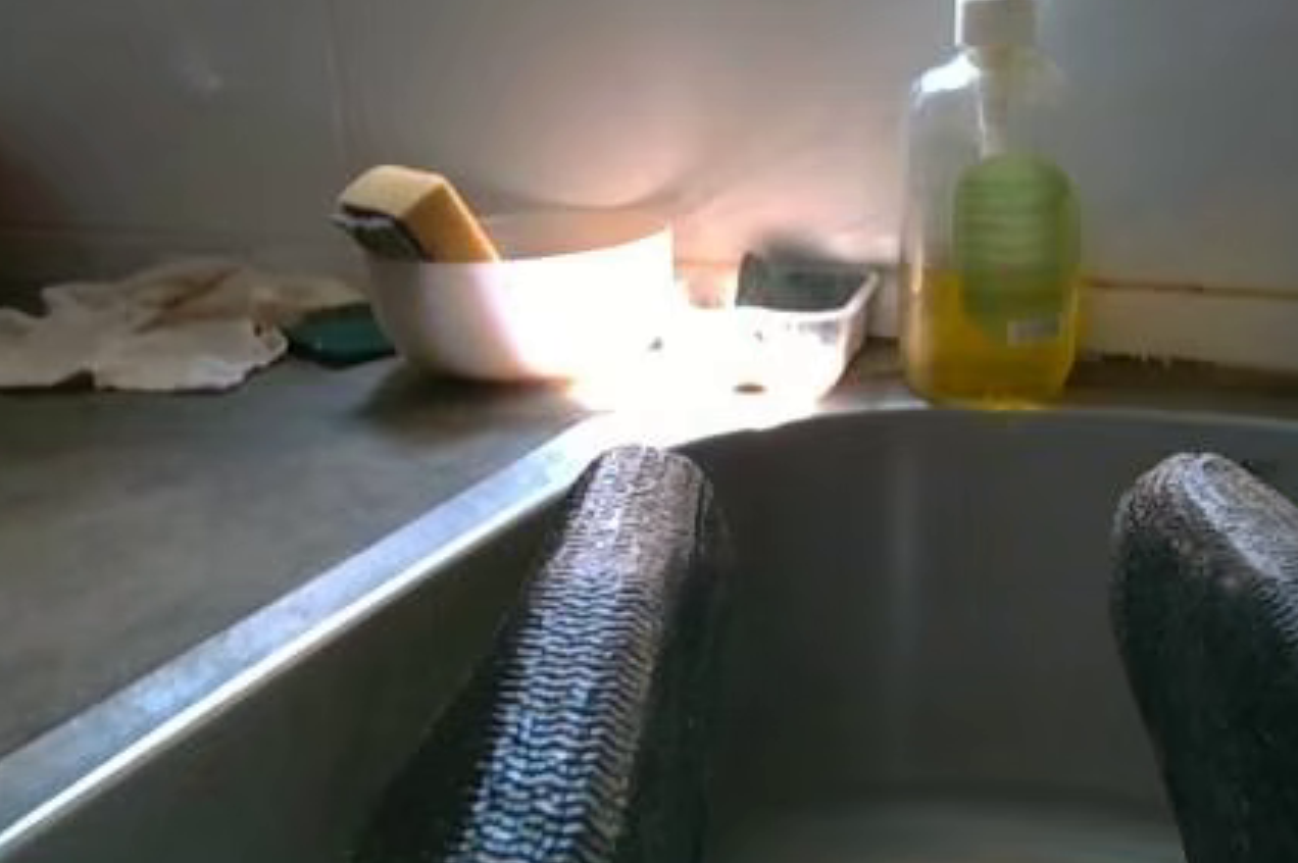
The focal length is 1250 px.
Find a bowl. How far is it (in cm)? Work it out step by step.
Position in the image: (577, 295)
Opposite edges: (371, 296), (671, 296)
Size in pixels = 671 - 371 = 300 px
True size ≈ 12.3 cm
Distance = focal length * true size / size in pixels = 1250 * 12.3 / 300 = 51.2 cm
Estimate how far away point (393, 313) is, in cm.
51.4
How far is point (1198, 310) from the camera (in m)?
0.51
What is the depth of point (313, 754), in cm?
30.8
